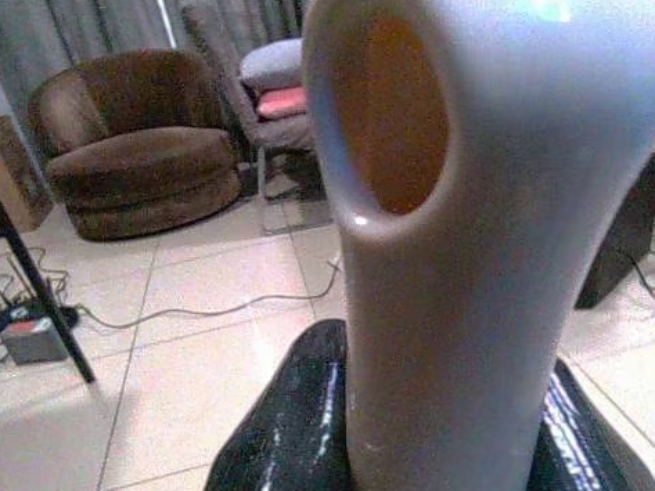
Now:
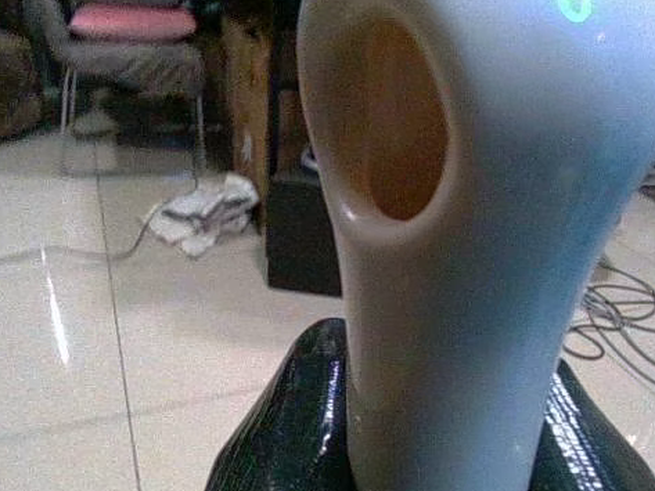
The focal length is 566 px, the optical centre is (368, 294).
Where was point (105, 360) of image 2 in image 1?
hidden
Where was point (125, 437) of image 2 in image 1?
hidden
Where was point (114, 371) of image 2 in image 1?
hidden
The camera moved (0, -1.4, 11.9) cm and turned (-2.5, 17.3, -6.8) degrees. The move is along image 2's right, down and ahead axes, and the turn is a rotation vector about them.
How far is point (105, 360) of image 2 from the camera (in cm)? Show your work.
In image 1: hidden, so can't triangulate
Depth ~ 107.4 cm
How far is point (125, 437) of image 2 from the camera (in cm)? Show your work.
In image 1: hidden, so can't triangulate
Depth ~ 93.5 cm
